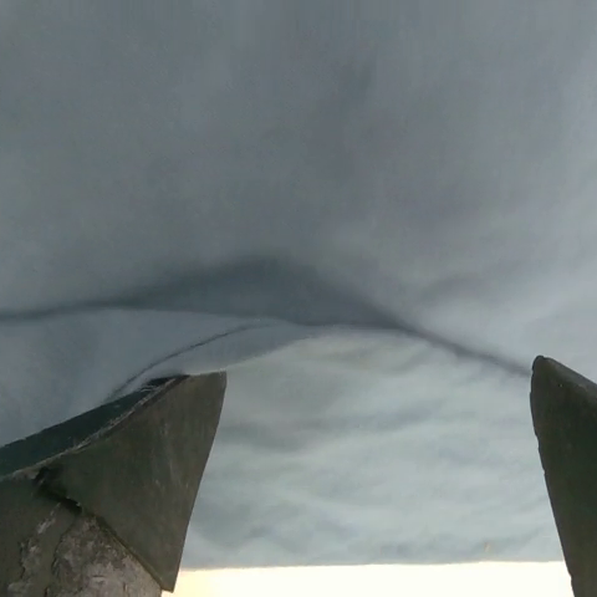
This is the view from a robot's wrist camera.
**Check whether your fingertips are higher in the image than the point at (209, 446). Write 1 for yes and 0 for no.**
1

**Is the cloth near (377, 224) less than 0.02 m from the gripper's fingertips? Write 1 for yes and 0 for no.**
0

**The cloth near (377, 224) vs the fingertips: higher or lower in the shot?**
higher

